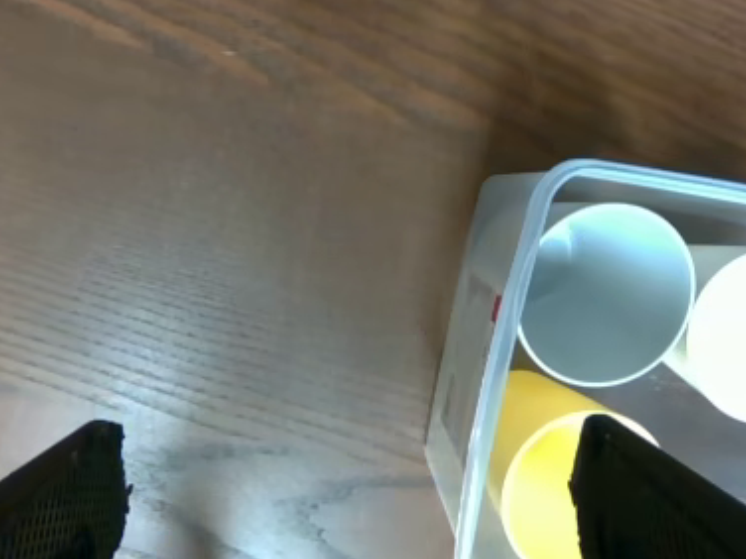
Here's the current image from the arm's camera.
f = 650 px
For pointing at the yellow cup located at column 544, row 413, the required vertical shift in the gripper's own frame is down.
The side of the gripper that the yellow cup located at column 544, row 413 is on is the right.
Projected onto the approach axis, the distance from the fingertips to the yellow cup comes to 142 millimetres.
